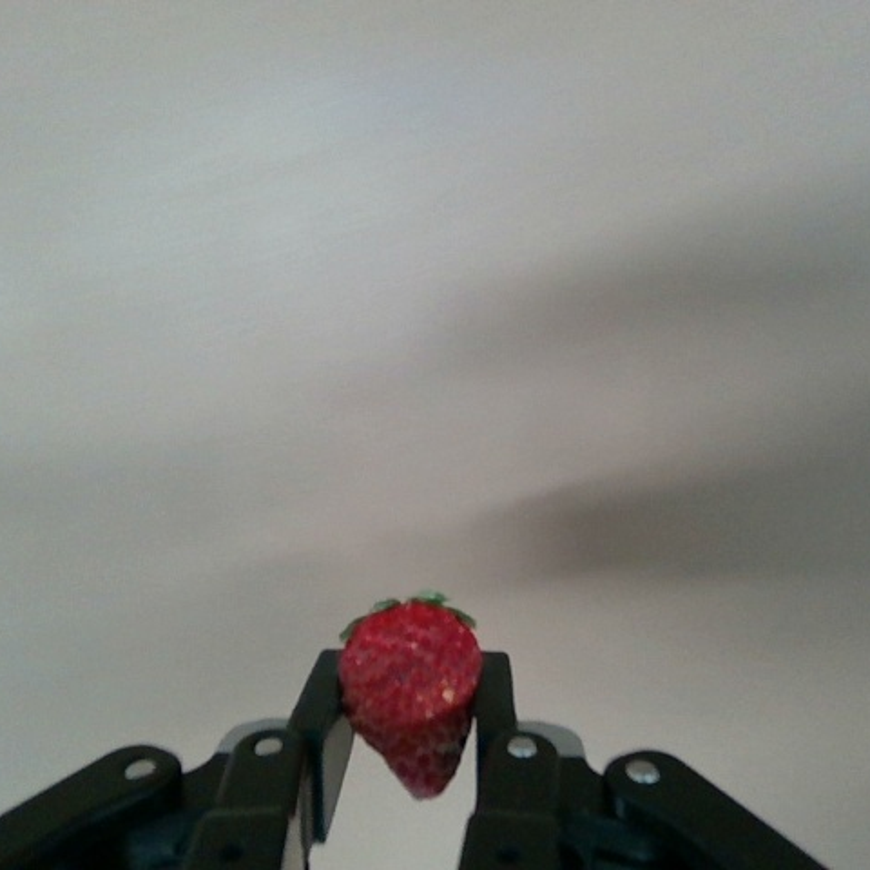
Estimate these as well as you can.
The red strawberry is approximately 2.6 cm in width.
